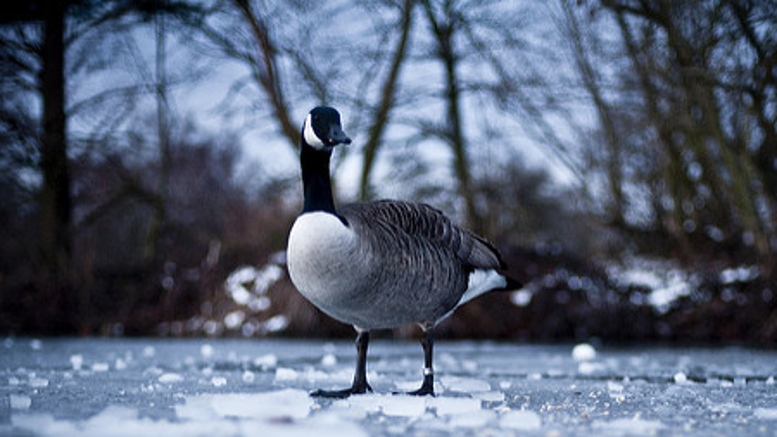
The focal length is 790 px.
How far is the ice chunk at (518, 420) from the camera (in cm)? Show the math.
Endpoints: (499, 420), (541, 420)
True size ≈ 14.8 cm
Size in pixels = 541 - 499 = 42 px
Depth = focal length * true size / size in pixels = 790 * 14.8 / 42 = 278.4 cm
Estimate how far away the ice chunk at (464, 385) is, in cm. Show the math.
Endpoints: (437, 382), (491, 388)
True size ≈ 30.5 cm
Size in pixels = sqrt((491 - 437)^2 + (388 - 382)^2) = 54 px
Depth = focal length * true size / size in pixels = 790 * 30.5 / 54 = 446.2 cm
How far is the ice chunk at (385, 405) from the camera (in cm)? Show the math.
Endpoints: (351, 400), (429, 406)
True size ≈ 32.3 cm
Size in pixels = sqrt((429 - 351)^2 + (406 - 400)^2) = 78 px
Depth = focal length * true size / size in pixels = 790 * 32.3 / 78 = 327.1 cm
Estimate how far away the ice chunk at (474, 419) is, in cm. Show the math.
Endpoints: (447, 423), (494, 418)
True size ≈ 17.0 cm
Size in pixels = sqrt((494 - 447)^2 + (423 - 418)^2) = 47 px
Depth = focal length * true size / size in pixels = 790 * 17.0 / 47 = 285.7 cm
